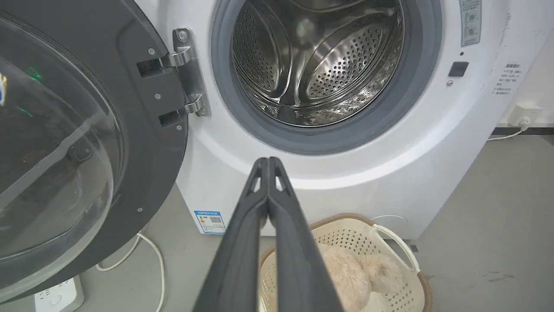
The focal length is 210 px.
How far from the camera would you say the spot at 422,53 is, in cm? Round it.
29
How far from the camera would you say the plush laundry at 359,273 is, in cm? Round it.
36
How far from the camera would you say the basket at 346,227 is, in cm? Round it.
51
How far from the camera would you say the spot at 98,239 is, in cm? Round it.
32
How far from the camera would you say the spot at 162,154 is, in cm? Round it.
33
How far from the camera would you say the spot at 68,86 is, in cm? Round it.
22
